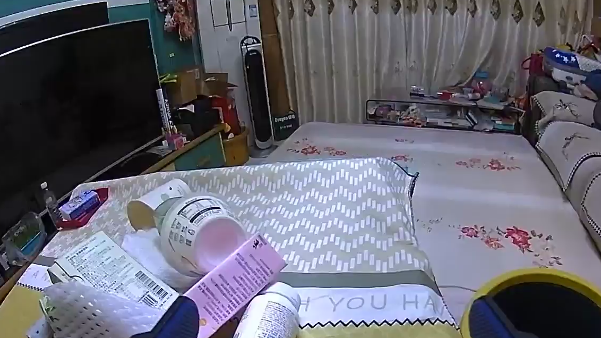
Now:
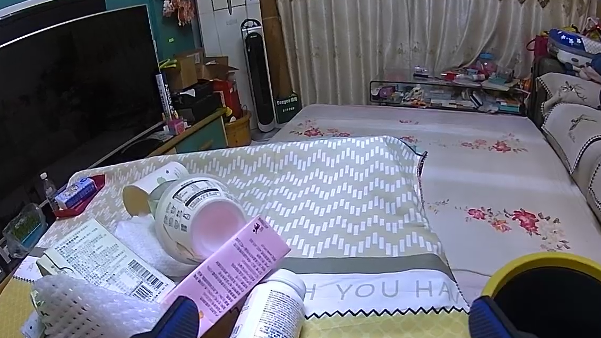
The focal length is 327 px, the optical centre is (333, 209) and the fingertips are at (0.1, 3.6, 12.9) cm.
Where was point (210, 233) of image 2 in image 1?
[213, 248]
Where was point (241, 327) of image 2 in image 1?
[241, 334]
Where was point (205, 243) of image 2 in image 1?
[208, 257]
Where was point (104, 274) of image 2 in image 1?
[112, 283]
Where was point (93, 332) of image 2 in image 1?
[102, 337]
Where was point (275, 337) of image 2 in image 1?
out of view
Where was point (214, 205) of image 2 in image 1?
[216, 222]
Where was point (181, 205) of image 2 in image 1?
[186, 221]
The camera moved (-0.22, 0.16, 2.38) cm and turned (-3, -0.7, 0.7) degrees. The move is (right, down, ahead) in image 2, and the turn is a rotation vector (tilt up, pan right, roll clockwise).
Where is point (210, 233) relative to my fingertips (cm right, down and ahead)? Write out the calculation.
In image 1: (213, 248)
Lens distortion: small
Corrected for the turn = (213, 248) rotated by (3, 0.7, -0.7) degrees = (218, 232)
Parallax in x = 218 - 210 = 8 px, too small to triangulate
Estimated depth ≈ 26.7 cm
Right of the camera ≈ -10.5 cm
Down from the camera ≈ 2.1 cm
Offset = (right, down, depth) - fingertips = (-10.5, 2.1, 26.7) - (0.1, 3.6, 12.9) = (-10.6, -1.5, 13.8) cm
Between the fingers? no
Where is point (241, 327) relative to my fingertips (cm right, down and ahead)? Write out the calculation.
In image 1: (241, 334)
Lens distortion: too large to triangulate
Estimated depth ≈ 19.9 cm
Right of the camera ≈ -6.0 cm
Down from the camera ≈ 7.7 cm
Offset = (right, down, depth) - fingertips = (-6.0, 7.7, 19.9) - (0.1, 3.6, 12.9) = (-6.1, 4.1, 7.0) cm
Between the fingers? no
